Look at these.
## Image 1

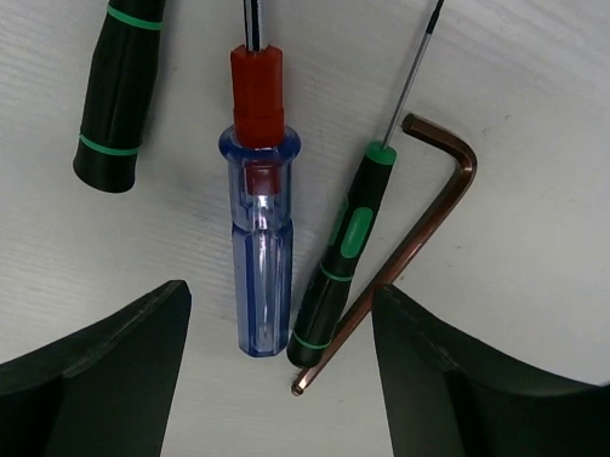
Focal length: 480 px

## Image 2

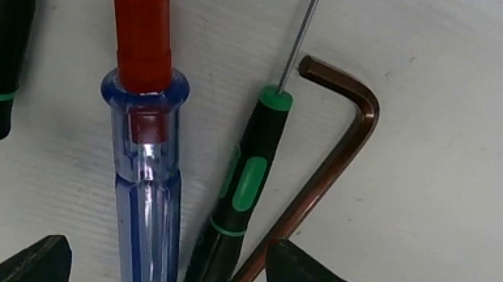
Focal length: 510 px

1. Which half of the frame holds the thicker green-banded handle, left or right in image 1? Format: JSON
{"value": "left"}
